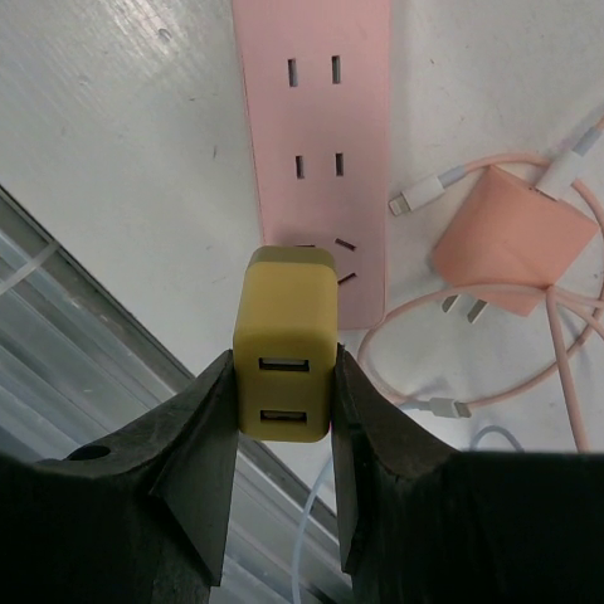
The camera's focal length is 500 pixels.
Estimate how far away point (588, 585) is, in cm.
2.9
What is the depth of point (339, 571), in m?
0.029
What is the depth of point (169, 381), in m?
0.240
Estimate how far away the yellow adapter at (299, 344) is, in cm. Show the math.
True span ~ 2.5 cm
Edges: (233, 344), (336, 344)
Span in the image = 336 - 233 = 103 px
Distance from the camera = focal length * true span / span in the image = 500 * 2.5 / 103 = 12.1 cm
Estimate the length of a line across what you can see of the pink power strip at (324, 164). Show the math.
True span ~ 4.2 cm
Edges: (254, 164), (386, 164)
Span in the image = 386 - 254 = 132 px
